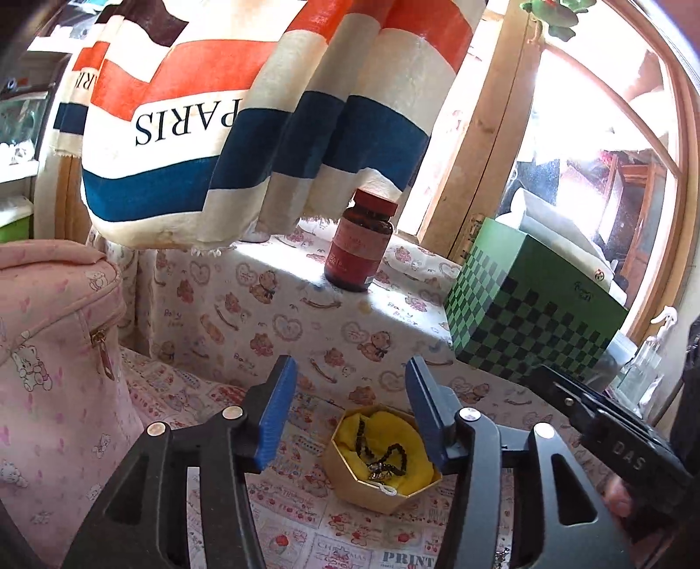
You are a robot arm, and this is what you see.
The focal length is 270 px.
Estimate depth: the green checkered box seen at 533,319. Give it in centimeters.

20.3 centimeters.

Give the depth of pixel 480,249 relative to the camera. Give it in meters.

0.285 meters.

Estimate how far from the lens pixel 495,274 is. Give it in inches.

8.7 inches.

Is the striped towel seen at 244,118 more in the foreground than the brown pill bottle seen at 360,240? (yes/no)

Yes.

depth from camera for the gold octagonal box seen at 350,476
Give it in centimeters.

19.2 centimeters.

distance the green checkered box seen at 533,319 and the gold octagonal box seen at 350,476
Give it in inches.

8.5 inches.

